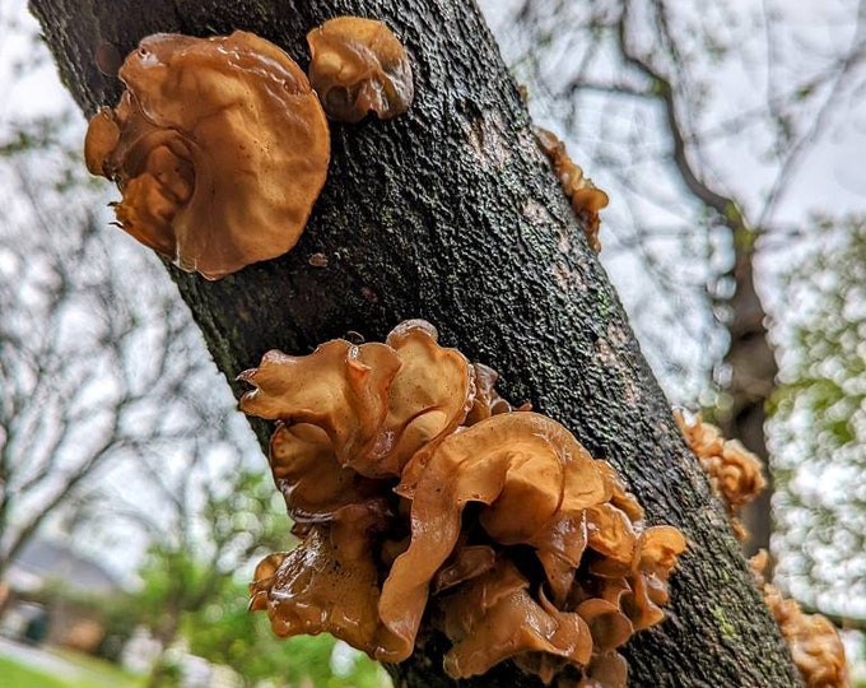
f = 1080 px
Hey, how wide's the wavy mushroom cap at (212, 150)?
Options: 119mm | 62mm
62mm
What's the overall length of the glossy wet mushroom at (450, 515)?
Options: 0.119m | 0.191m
0.119m
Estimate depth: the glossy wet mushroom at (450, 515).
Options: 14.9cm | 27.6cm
27.6cm
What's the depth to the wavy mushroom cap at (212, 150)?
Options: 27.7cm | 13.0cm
27.7cm
